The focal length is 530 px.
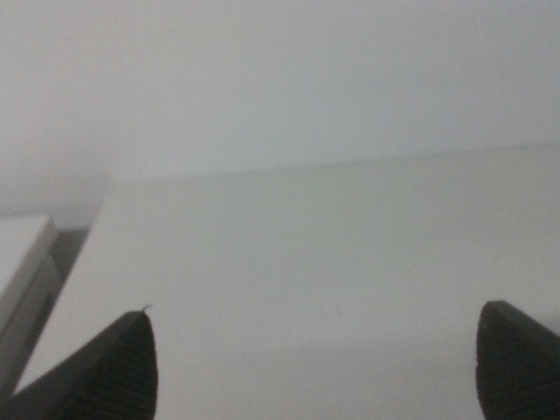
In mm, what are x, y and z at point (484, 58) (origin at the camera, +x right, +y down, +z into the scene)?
(228, -168, 581)

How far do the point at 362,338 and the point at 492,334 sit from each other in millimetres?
304

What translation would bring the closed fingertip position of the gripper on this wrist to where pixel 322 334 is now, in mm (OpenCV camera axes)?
(24, 68, 292)

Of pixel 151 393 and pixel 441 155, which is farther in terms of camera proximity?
pixel 441 155

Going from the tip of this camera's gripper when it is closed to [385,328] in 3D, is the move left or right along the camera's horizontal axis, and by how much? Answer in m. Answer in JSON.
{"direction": "right", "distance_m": 0.073}

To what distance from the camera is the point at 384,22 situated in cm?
56.0

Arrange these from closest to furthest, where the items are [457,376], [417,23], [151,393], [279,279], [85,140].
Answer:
[151,393] → [457,376] → [279,279] → [417,23] → [85,140]

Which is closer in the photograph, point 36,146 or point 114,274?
point 114,274

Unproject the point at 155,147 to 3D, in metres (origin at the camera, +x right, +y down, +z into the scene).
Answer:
(-0.147, -0.074, 0.635)

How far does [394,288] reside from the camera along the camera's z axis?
44.7cm

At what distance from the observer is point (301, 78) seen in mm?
591

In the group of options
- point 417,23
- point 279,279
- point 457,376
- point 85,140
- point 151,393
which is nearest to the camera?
point 151,393

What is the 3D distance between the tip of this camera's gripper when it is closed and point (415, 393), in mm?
265

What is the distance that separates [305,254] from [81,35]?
1.080 feet

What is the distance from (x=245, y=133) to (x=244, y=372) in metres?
0.318

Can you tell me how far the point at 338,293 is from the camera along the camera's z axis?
1.480 ft

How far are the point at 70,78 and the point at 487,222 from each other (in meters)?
0.467

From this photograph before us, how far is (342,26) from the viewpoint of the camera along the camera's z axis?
1.845 ft

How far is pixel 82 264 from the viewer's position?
0.533m

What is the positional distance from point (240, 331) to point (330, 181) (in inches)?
10.25

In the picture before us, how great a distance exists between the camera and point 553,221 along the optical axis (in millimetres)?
506

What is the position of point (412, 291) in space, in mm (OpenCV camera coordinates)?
(112, 69, 442)

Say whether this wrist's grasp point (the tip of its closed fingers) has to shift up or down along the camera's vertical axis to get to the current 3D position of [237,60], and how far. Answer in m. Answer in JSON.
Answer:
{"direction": "up", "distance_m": 0.193}

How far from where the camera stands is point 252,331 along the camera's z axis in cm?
42.2

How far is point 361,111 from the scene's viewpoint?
24.09 inches

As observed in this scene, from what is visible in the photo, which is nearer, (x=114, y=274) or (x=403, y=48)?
(x=114, y=274)

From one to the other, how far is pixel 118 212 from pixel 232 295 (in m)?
0.225
